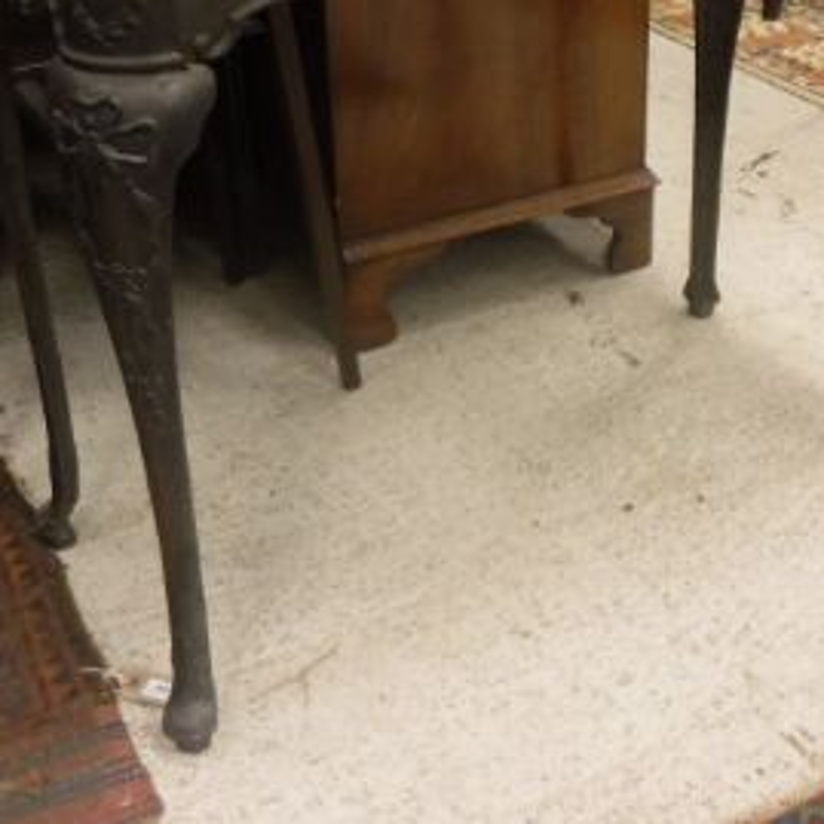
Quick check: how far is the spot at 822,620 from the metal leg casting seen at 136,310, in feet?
2.7 feet
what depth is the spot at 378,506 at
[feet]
8.6 feet
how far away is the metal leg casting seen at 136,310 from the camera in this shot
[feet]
6.8 feet
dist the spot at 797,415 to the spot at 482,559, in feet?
1.6 feet
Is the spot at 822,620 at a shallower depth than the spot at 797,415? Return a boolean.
true
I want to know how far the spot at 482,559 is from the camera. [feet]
8.3 feet
